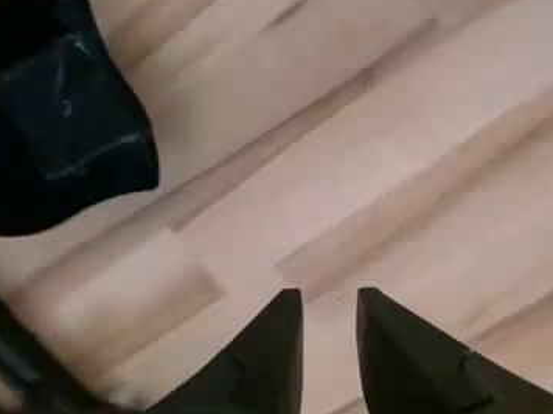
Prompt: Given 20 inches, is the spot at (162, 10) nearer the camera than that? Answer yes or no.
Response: Yes

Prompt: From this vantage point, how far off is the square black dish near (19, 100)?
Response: Around 8.4 inches

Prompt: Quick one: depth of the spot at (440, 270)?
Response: Around 9.5 inches

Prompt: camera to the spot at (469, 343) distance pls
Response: Around 9.9 inches

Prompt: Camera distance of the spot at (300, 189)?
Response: Around 9.2 inches

